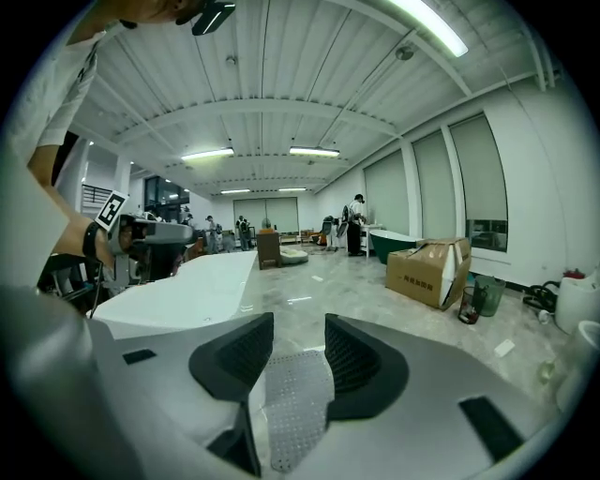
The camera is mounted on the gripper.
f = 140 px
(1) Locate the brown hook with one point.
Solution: I don't see the brown hook anywhere in the frame.
